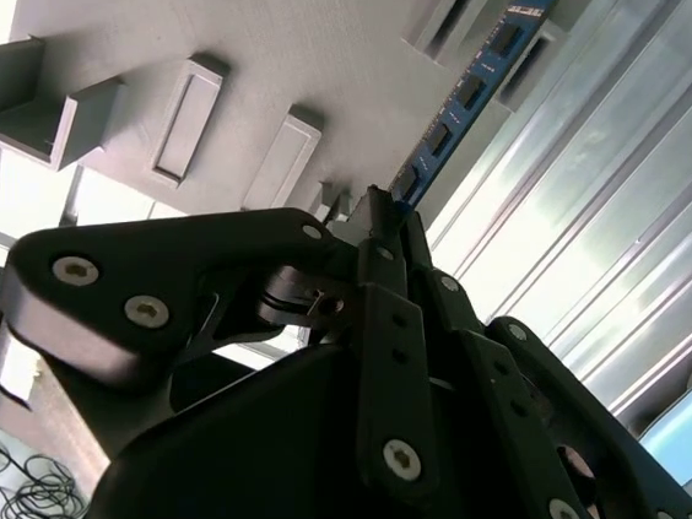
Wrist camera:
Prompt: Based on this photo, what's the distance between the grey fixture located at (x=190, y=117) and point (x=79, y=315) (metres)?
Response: 0.163

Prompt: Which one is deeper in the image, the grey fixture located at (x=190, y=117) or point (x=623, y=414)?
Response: point (x=623, y=414)

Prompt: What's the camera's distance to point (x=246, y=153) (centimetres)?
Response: 23.1

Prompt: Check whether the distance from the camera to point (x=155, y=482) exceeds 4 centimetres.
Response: yes

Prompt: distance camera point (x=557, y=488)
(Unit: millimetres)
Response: 72

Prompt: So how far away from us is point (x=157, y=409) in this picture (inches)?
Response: 2.9

